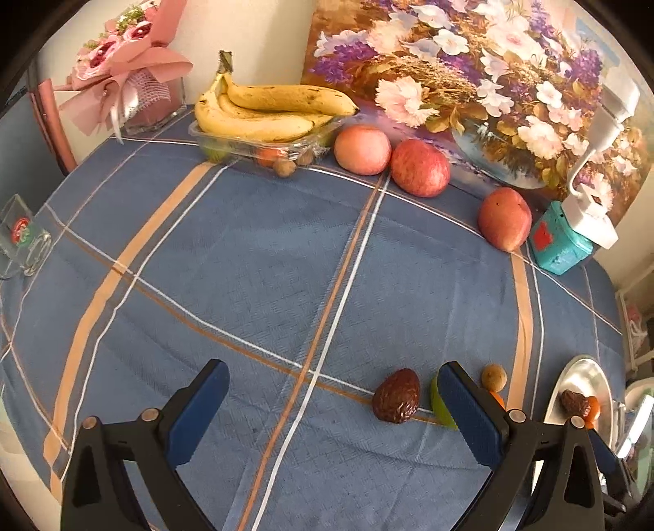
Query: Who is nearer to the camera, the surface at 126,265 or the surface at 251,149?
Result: the surface at 126,265
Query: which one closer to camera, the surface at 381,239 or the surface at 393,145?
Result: the surface at 381,239
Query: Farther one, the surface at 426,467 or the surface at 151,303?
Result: the surface at 151,303
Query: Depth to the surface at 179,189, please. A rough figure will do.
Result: roughly 26 cm
